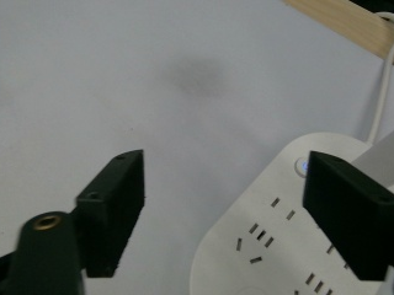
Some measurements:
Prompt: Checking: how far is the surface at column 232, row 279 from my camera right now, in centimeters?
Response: 16.1 centimeters

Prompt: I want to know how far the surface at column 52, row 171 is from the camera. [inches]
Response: 8.9 inches

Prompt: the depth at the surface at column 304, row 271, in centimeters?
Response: 16.3 centimeters

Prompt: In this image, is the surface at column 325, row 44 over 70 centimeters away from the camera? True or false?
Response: False

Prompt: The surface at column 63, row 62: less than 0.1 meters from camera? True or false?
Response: False

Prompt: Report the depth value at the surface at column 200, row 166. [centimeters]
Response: 22.7 centimeters

